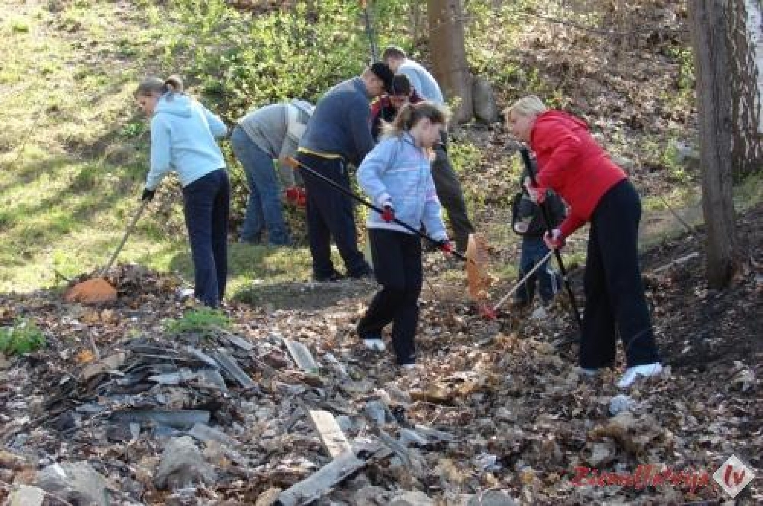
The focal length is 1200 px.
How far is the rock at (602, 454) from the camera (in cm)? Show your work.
Opposite edges: (586, 458), (614, 458)
True size ≈ 13.4 cm
Size in pixels = 614 − 586 = 28 px
Distance from the camera = focal length × true size / size in pixels = 1200 × 13.4 / 28 = 574.3 cm
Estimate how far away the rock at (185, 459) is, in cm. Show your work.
Opposite edges: (154, 474), (216, 474)
True size ≈ 26.9 cm
Size in pixels = 216 − 154 = 62 px
Distance from the camera = focal length × true size / size in pixels = 1200 × 26.9 / 62 = 520.6 cm
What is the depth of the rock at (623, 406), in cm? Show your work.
Opposite edges: (609, 405), (634, 405)
True size ≈ 14.1 cm
Size in pixels = 634 − 609 = 25 px
Distance from the camera = focal length × true size / size in pixels = 1200 × 14.1 / 25 = 676.8 cm
